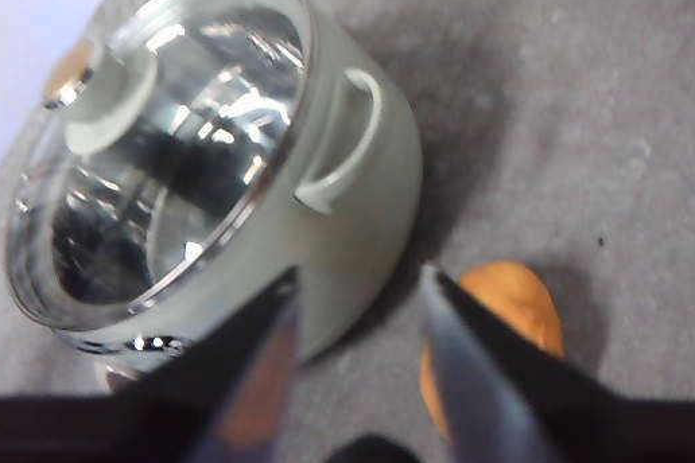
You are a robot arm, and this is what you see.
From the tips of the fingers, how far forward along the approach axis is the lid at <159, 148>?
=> For the fingertips to be even with the lid at <159, 148>, the arm must advance 31.2 cm.
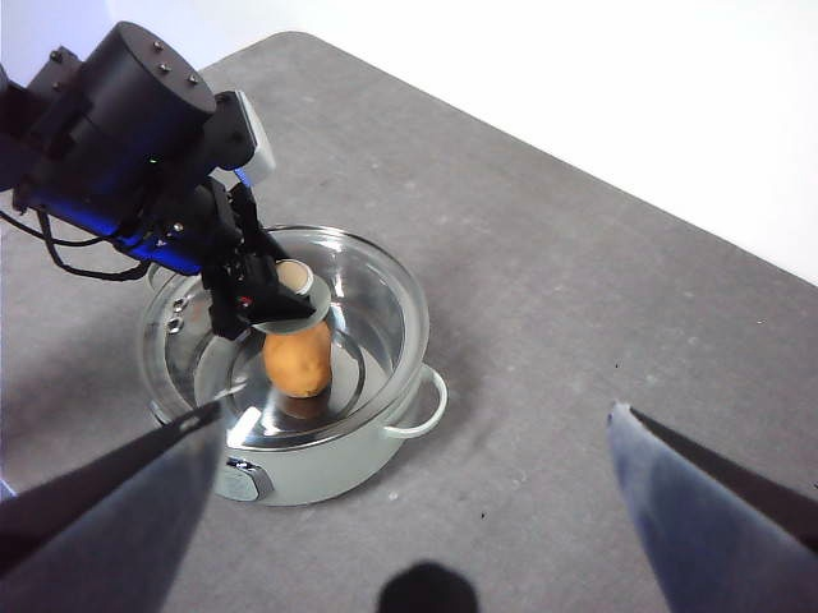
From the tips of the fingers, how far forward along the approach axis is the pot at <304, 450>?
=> For the fingertips to be even with the pot at <304, 450>, the arm must advance 25.0 cm.
